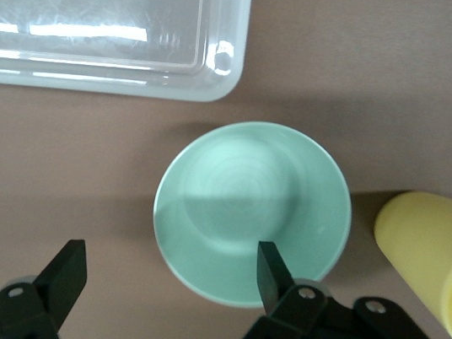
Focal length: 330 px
* **hand move to the cup near 417,225:** 153 mm to the right; 5 mm up; 41 mm forward
